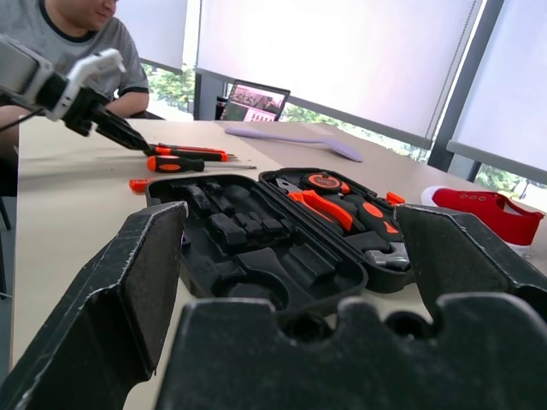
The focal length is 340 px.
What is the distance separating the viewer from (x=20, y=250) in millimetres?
291

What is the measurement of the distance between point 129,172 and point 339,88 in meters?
0.80

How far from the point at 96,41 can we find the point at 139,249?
1.07m

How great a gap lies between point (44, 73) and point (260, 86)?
0.85m

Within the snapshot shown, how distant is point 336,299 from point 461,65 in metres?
0.81

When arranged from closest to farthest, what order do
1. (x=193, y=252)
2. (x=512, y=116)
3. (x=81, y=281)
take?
(x=81, y=281) < (x=193, y=252) < (x=512, y=116)

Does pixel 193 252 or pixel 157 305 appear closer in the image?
pixel 157 305

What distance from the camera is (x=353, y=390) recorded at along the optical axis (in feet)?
0.13

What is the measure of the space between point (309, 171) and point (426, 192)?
0.590 feet

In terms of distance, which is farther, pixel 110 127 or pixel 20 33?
pixel 20 33

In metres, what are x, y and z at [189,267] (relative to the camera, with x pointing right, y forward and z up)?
(-0.066, 0.277, -0.054)

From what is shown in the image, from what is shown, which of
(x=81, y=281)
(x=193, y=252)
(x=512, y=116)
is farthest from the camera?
(x=512, y=116)

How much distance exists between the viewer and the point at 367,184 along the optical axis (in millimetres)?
574

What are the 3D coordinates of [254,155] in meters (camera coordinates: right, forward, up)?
(-0.028, 0.630, 0.089)

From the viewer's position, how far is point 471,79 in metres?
0.80

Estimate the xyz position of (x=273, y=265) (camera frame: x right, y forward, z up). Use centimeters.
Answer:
(0.4, 28.5, -5.3)

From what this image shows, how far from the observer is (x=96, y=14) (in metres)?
0.86

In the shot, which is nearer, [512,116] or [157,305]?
[157,305]

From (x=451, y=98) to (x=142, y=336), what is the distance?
0.95 meters

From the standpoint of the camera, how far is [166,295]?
7.9cm

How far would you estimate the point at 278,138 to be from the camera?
74.6 centimetres

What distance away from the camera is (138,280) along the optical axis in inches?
2.50

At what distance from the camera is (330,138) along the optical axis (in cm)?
82.3
